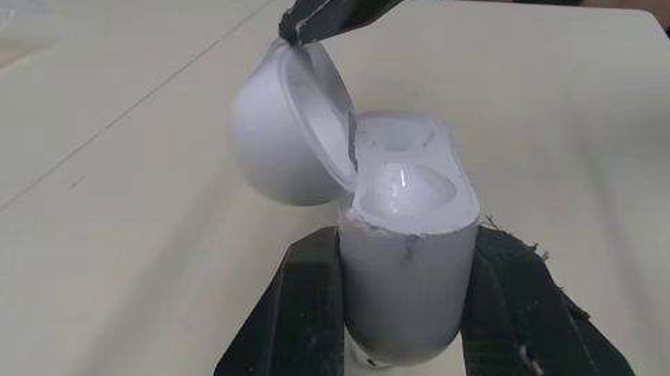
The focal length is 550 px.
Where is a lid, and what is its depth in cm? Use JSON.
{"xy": [291, 108], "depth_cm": 7.6}
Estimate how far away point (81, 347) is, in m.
0.204
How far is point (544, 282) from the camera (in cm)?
7.2
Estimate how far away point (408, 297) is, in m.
0.076
